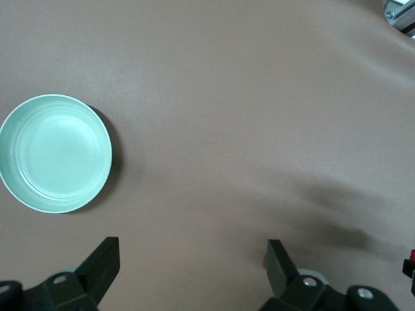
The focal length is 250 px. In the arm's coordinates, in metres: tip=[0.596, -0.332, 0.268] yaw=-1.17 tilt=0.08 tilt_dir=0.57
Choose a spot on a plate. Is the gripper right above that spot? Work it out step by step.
Plate: at (55, 153)
Spot straight below the gripper: (205, 193)
Offset right in the image ≈ -0.261 m
Offset up in the image ≈ 0.071 m
Image right, in the arm's axes = (cos(yaw), sin(yaw)) = (cos(-1.17), sin(-1.17)) = (0.390, -0.921)
Image up, in the arm's axes = (-sin(yaw), cos(yaw)) = (0.921, 0.390)
Move = offset right × image right + offset up × image up = -0.261 × (0.390, -0.921) + 0.071 × (0.921, 0.390) = (-0.036, 0.268) m
Goal = tip + move = (0.596, -0.332) + (-0.036, 0.268) = (0.560, -0.064) m
Length of the move = √((-0.036)² + 0.268²) = 0.270 m
Lined up (within 0.02 m)? 0.270 ≥ 0.02, so no
